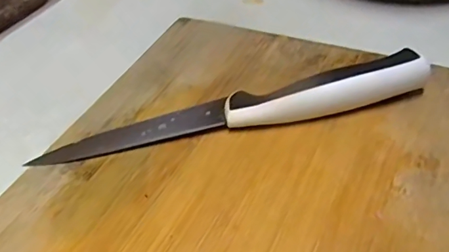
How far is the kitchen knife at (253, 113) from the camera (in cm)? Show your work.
Opposite edges: (25, 164), (427, 62)
Actual size parallel to the image plane: about 23.1 cm
Size in pixels = sqrt((427 - 25)^2 + (164 - 62)^2) = 415 px
Focal length: about 470 px
Depth = focal length * actual size / size in pixels = 470 * 23.1 / 415 = 26.2 cm
